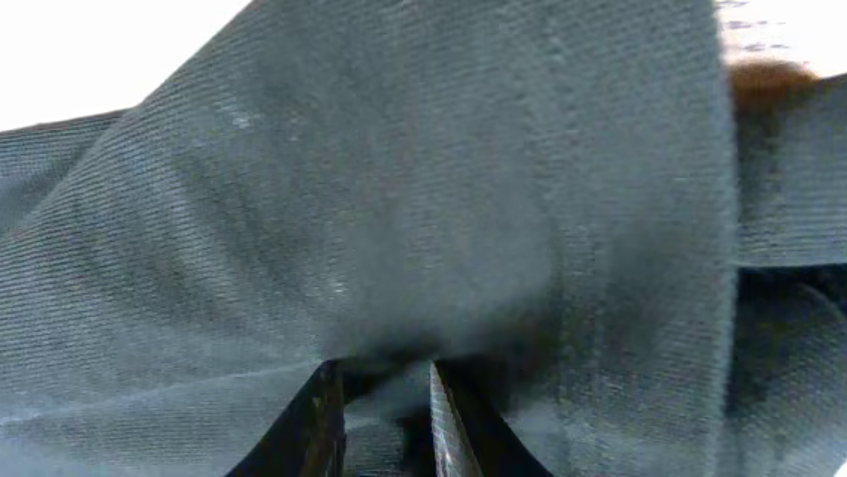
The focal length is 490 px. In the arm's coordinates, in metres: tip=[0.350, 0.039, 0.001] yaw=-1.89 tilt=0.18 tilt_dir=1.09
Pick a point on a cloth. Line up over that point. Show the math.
Cloth: pixel (422, 178)
Going straight down, the gripper lands at: (400, 375)
Error right in the picture ≈ 0.003 m
Error up in the picture ≈ 0.041 m
Picture right, in the arm's axes = (cos(yaw), sin(yaw)) = (cos(-1.89), sin(-1.89)) = (-0.314, -0.949)
Picture up, in the arm's axes = (-sin(yaw), cos(yaw)) = (0.949, -0.314)
Move = error right × picture right + error up × picture up = 0.003 × (-0.314, -0.949) + 0.041 × (0.949, -0.314) = (0.038, -0.016) m
Target = tip + move = (0.350, 0.039) + (0.038, -0.016) = (0.388, 0.023) m
Distance to move = √(0.038² + (-0.016)²) = 0.041 m
Lined up before moving (within 0.02 m)? 0.041 ≥ 0.02, so no
